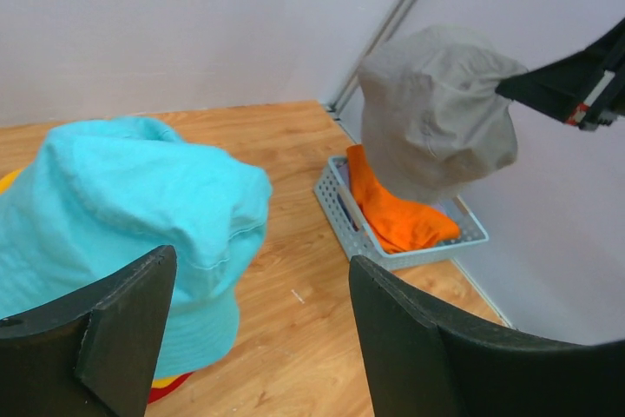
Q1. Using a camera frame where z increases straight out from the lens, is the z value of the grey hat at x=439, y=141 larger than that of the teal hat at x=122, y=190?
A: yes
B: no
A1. A

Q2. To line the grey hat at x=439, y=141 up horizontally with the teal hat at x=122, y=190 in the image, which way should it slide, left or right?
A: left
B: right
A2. A

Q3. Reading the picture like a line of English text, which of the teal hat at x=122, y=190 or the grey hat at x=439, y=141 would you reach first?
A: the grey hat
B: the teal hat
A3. B

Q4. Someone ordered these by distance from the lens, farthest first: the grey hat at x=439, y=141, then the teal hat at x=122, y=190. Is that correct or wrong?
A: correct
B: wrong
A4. A

